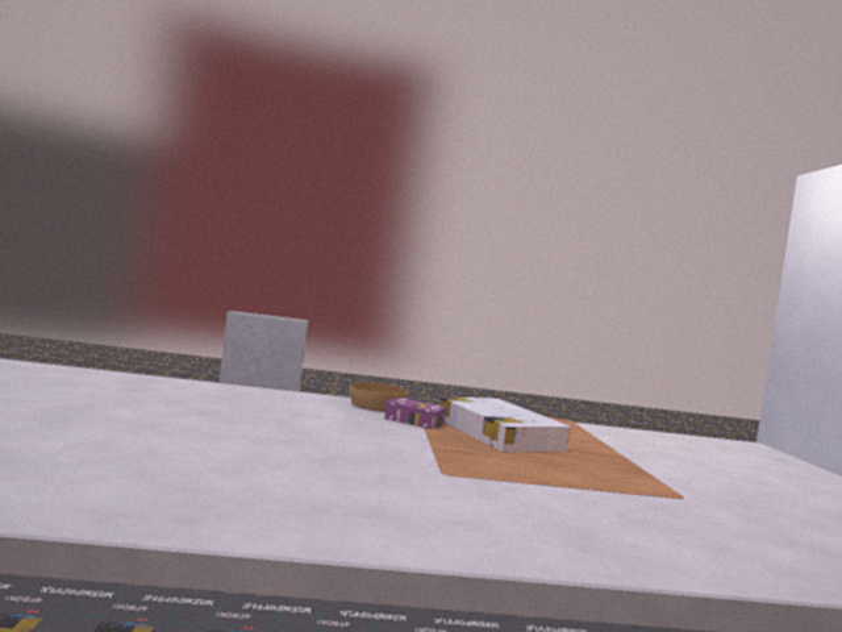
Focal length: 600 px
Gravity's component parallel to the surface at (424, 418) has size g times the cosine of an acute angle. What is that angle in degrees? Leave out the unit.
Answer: 1
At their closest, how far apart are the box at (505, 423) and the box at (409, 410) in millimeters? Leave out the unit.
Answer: 7
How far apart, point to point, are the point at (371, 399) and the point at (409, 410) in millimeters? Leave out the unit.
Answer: 83
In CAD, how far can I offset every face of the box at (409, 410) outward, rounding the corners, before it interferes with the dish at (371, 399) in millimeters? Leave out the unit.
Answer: 10
